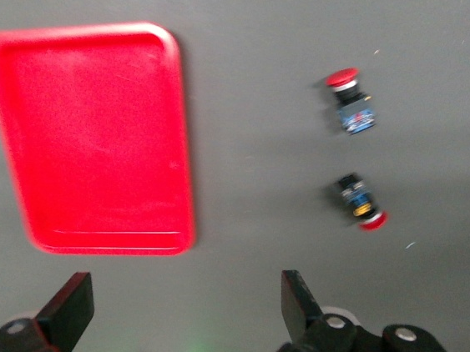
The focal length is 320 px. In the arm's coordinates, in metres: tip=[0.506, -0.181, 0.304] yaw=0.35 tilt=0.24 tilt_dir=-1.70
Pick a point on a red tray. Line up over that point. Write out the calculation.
Red tray: pixel (88, 104)
Where the gripper would land: (225, 150)
Offset right in the image ≈ -0.193 m
Offset up in the image ≈ 0.065 m
Image right, in the arm's axes = (cos(yaw), sin(yaw)) = (cos(0.35), sin(0.35)) = (0.939, 0.343)
Image up, in the arm's axes = (-sin(yaw), cos(yaw)) = (-0.343, 0.939)
Move = offset right × image right + offset up × image up = -0.193 × (0.939, 0.343) + 0.065 × (-0.343, 0.939) = (-0.204, -0.005) m
Target = tip + move = (0.506, -0.181) + (-0.204, -0.005) = (0.302, -0.186) m
Length of the move = √((-0.204)² + (-0.005)²) = 0.204 m
Lined up before the move (within 0.02 m)? 0.204 ≥ 0.02, so no
